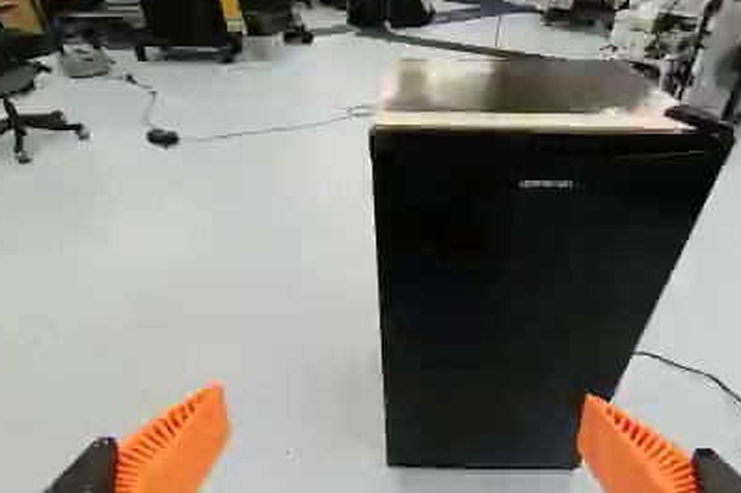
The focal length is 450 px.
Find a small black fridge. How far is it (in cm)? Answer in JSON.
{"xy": [542, 183], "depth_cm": 58.8}
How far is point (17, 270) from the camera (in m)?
1.612
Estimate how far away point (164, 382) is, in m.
1.219
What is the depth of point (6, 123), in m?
2.568
